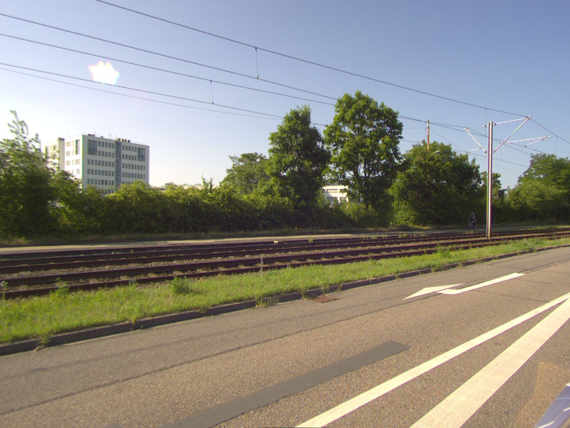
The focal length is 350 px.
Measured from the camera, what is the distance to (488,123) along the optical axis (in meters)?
22.7

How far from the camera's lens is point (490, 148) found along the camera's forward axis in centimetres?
2257

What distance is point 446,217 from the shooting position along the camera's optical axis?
38.2 metres

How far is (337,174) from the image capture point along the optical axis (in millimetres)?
32846

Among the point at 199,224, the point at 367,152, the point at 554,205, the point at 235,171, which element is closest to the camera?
the point at 199,224

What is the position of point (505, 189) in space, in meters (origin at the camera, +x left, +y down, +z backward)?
(-29.88, -3.14, -47.11)

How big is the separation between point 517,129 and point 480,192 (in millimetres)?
20962

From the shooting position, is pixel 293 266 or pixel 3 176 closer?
pixel 293 266

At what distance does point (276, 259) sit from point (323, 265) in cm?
226

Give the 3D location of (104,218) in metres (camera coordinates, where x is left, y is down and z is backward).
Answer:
(9.66, 0.23, -19.24)

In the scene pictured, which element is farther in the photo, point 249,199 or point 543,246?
point 249,199

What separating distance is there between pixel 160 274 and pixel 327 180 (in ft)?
81.8

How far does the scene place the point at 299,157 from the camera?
87.6 feet

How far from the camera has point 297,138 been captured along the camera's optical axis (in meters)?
25.5

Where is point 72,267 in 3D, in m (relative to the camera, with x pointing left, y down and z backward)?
(6.06, 1.47, -10.28)

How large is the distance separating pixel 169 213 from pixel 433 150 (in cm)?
2600

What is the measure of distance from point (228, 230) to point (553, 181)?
61.2 meters

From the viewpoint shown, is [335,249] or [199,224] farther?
[199,224]

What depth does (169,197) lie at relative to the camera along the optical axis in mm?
21424

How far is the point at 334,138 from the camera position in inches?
1229

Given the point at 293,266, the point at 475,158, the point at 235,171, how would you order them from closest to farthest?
the point at 293,266 → the point at 475,158 → the point at 235,171

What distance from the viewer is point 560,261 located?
11.2 meters

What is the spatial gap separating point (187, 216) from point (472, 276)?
55.4 ft
